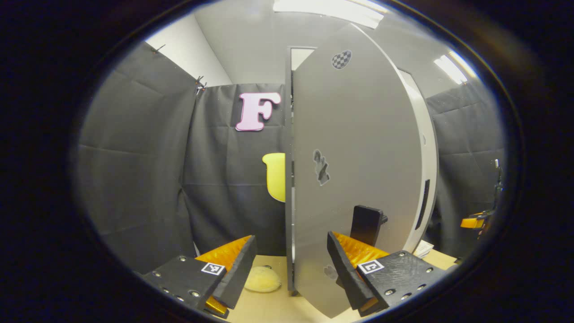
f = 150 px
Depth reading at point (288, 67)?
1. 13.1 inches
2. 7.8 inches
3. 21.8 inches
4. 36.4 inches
1.
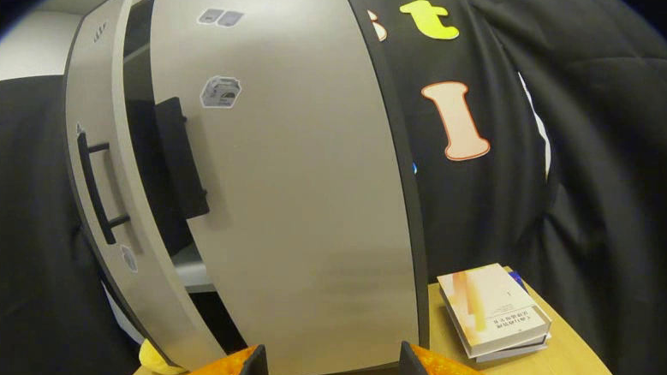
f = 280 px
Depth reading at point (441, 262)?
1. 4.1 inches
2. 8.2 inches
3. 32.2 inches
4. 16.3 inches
3.
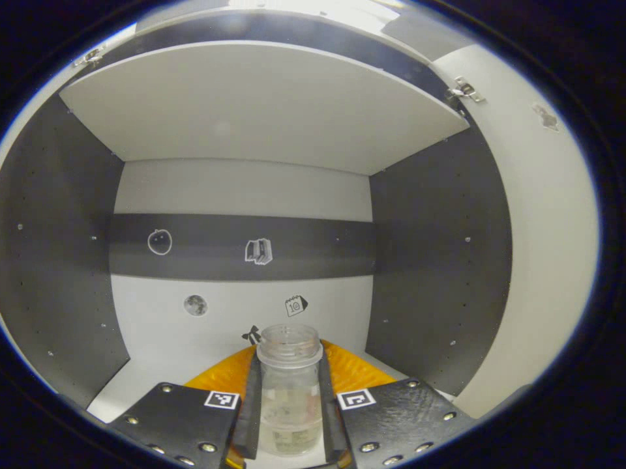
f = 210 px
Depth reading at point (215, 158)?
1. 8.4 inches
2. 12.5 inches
2.
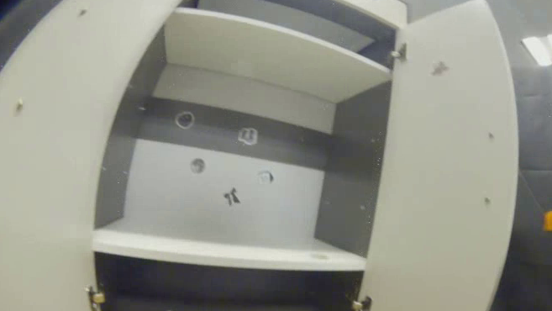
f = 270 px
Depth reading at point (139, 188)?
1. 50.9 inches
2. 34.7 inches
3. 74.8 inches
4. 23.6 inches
4.
